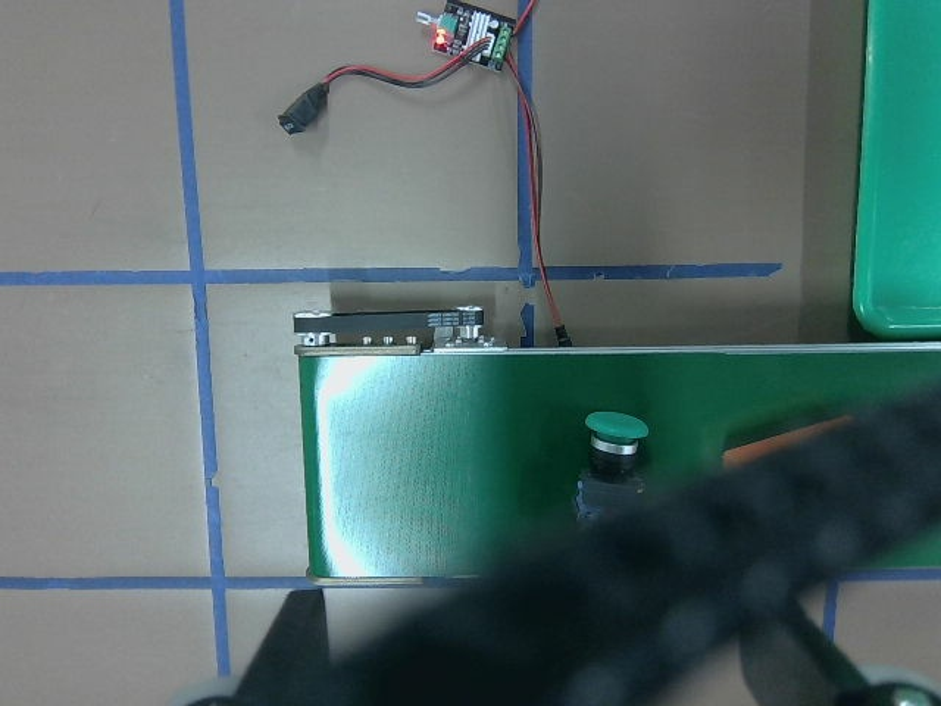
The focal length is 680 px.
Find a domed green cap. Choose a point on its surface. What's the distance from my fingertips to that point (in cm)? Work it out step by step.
Where the fingertips would meet: at (527, 600), depth ≈ 16.0 cm
Domed green cap: at (615, 427), depth ≈ 42.0 cm
Forward = object depth - fingertip depth = 42.0 - 16.0 = 26.0 cm
Right of the fingertips ≈ 7.4 cm
Down from the fingertips ≈ -1.3 cm
Distance = √(forward² + right² + down²) = √(26.0² + 7.4² + (-1.3)²) = 27.1 cm
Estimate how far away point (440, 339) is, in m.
0.457
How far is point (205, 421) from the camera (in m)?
0.515
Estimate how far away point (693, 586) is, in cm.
18.0
